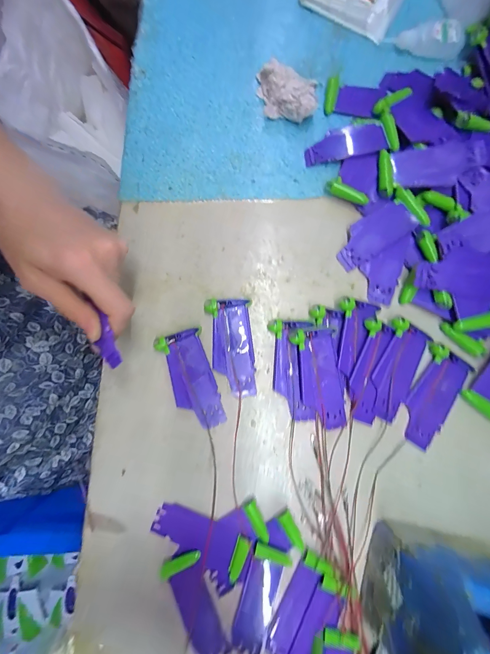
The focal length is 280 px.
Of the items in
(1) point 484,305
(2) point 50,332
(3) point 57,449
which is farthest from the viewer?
(3) point 57,449

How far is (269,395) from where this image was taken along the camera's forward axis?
10.34 inches

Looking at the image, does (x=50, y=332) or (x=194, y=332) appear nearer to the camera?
(x=194, y=332)

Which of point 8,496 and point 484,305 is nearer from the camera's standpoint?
point 484,305

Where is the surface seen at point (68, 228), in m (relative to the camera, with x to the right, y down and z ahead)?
(-0.120, -0.069, 0.185)

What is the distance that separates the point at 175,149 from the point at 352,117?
192 millimetres

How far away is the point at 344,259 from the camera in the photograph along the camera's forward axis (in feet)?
0.879

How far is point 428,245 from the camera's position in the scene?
251 millimetres

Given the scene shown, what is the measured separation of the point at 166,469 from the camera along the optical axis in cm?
26.1

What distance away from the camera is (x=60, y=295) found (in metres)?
0.195

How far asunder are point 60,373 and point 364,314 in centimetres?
35.1

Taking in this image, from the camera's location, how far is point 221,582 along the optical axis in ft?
0.829

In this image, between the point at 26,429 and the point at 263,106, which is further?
the point at 26,429

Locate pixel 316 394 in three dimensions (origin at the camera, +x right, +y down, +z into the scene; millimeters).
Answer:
(65, 57, 256)

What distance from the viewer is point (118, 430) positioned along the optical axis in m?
0.263

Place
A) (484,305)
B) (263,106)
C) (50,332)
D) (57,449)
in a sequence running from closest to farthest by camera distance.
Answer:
(484,305), (263,106), (50,332), (57,449)

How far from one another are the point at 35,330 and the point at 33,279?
134 millimetres

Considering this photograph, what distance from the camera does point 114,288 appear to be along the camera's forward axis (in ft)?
0.623

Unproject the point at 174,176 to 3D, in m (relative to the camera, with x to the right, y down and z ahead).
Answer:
(-0.073, -0.159, 0.274)

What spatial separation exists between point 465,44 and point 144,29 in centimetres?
35.7

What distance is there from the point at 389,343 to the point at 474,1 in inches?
16.15

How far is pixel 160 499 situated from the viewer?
0.847ft
